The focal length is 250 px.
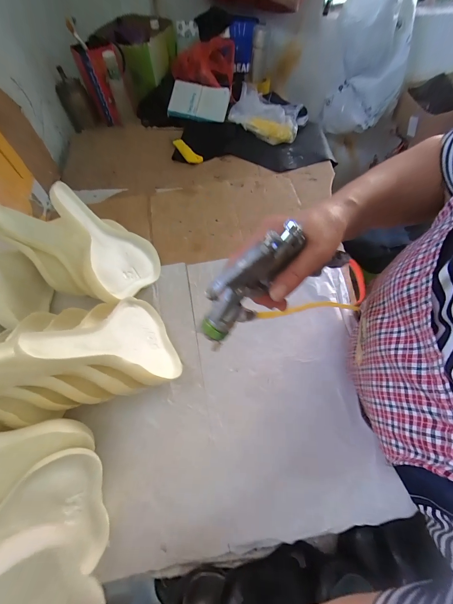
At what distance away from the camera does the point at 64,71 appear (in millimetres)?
853

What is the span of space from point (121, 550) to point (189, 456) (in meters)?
0.173

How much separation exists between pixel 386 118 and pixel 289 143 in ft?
3.377

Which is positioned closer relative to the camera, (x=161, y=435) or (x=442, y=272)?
(x=442, y=272)

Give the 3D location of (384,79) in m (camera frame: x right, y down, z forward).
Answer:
(0.751, -1.050, 1.254)

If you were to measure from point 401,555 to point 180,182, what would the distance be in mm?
977

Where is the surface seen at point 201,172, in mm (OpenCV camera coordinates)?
(-78, -398, 812)

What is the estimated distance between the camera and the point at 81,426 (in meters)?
0.422

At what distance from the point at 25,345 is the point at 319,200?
800 mm

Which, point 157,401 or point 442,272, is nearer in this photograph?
point 442,272

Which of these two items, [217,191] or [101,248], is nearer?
[101,248]

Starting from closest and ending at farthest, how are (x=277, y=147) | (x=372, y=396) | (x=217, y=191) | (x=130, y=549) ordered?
(x=372, y=396), (x=130, y=549), (x=217, y=191), (x=277, y=147)

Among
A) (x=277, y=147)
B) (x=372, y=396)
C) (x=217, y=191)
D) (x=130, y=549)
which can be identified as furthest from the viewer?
(x=277, y=147)

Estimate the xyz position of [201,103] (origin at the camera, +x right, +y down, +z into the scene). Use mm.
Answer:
(-89, -695, 933)

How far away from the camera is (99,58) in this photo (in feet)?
2.674

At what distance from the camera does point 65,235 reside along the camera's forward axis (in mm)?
550

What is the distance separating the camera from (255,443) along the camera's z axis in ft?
1.575

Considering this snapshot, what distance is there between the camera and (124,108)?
943 millimetres

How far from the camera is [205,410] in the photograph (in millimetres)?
499

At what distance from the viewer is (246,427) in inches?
19.38

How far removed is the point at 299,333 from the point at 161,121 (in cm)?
95.2

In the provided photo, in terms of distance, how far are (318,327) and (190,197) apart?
519mm

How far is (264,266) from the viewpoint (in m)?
0.216
